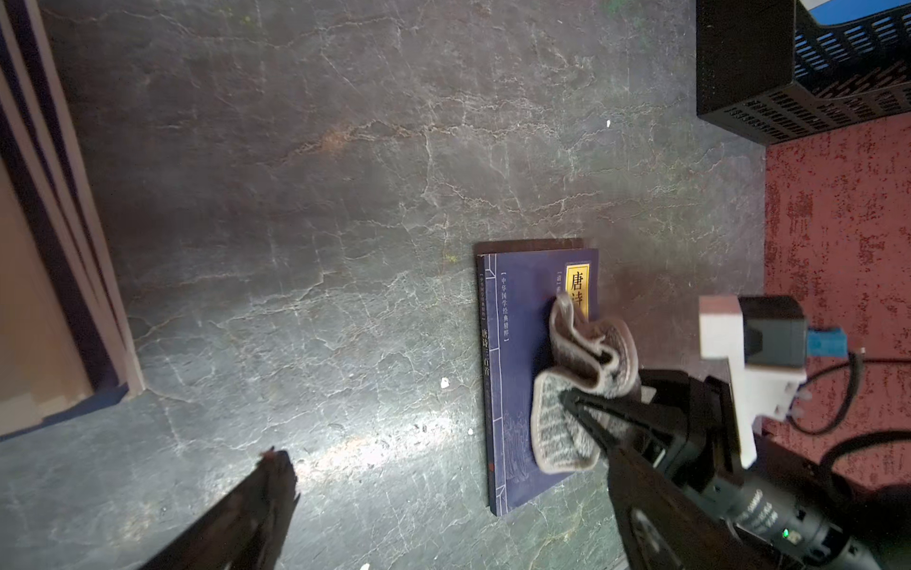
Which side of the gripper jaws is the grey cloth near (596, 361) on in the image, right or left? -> right
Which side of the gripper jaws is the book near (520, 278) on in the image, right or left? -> right
